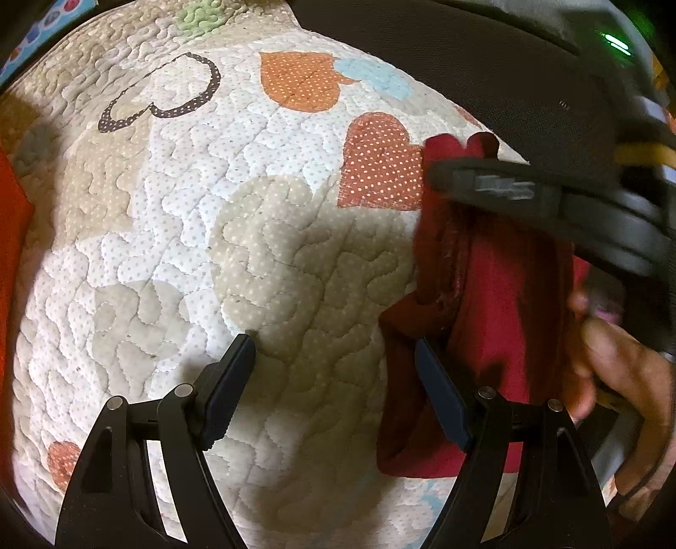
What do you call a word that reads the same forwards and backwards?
It is called a palindrome.
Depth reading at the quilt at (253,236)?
Approximately 13.4 centimeters
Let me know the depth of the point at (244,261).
Approximately 12.9 centimeters
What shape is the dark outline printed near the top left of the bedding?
It is shaped like a heart.
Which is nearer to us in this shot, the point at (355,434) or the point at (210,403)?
The point at (210,403)
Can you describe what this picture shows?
A hand and black gripper equipment are beside a folded dark red cloth item on a pale, patterned quilted cover.
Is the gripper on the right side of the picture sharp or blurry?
Somewhat blurry.
